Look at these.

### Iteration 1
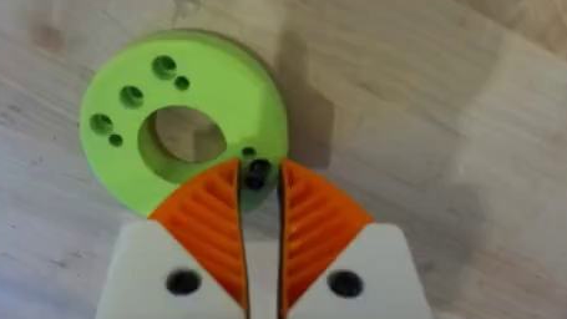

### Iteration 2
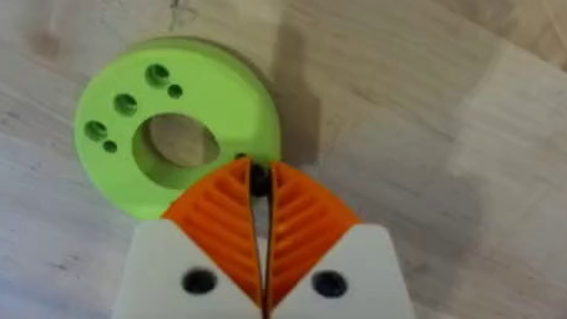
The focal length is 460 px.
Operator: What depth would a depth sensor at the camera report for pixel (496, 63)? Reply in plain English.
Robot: I'd estimate 195 mm.
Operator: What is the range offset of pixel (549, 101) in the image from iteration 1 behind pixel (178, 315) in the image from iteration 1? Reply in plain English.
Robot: Approximately 94 mm.
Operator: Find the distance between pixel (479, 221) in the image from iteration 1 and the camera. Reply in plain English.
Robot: It's 232 mm away.
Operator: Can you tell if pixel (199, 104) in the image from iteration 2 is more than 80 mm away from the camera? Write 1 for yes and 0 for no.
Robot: 1
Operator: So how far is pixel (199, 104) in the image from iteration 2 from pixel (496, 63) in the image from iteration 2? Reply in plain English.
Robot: About 125 mm.
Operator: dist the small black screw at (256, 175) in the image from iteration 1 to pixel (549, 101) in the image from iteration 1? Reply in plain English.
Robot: approx 129 mm
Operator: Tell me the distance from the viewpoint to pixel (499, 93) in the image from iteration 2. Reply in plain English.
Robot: Depth: 201 mm.
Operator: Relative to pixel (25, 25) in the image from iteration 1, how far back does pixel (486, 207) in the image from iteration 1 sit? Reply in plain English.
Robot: It's 41 mm deeper.
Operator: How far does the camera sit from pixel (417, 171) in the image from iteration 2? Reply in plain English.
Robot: The depth is 220 mm.
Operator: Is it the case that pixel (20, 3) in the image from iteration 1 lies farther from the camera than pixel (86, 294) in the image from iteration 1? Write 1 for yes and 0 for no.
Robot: 0
